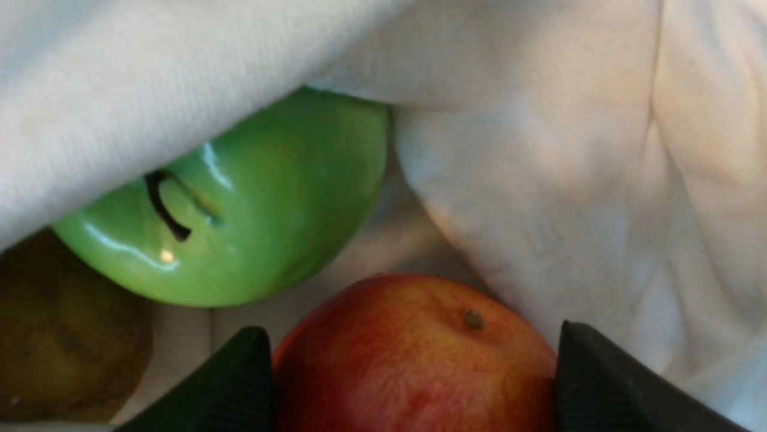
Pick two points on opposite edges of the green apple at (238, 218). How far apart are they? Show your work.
Physical span: about 6.1 cm
Edge pixels: (118, 284), (389, 137)
Span in pixels = sqrt((389 - 118)^2 + (284 - 137)^2) = 308 px
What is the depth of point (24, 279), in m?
0.109
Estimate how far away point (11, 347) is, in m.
0.106
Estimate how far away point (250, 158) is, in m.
0.094
